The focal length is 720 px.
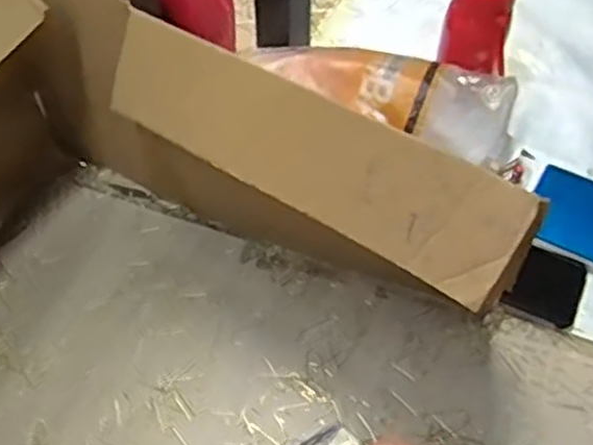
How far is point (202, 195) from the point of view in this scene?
79.7 centimetres

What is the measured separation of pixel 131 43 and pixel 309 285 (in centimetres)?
30.0

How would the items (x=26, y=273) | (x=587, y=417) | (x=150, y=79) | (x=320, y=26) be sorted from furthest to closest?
(x=320, y=26)
(x=26, y=273)
(x=587, y=417)
(x=150, y=79)

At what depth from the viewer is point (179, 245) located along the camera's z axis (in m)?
0.787

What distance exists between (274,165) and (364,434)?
0.872 ft

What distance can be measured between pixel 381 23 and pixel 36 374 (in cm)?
64.9

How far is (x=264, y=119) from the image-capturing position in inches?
22.49

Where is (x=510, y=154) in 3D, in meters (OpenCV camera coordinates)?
(0.232, -0.072, 0.816)

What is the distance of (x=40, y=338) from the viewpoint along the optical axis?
0.721m

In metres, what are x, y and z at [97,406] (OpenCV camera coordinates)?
(-0.192, 0.178, 0.674)

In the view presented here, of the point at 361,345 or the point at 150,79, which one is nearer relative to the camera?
the point at 150,79

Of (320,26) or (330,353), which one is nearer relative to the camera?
(330,353)

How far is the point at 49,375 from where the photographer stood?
2.277 ft

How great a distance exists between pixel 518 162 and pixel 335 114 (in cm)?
34.9

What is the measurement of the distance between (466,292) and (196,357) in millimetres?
304

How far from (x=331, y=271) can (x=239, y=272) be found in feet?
0.323

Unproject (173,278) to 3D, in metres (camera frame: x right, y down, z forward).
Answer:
(-0.132, 0.061, 0.763)

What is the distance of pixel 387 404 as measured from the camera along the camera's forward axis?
0.678 metres

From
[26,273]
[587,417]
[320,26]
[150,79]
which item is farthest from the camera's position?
[320,26]

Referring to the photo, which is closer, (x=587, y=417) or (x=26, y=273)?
(x=587, y=417)

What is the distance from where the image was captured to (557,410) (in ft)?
2.212

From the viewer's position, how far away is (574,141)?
2.848ft

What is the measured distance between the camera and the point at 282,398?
2.228 feet
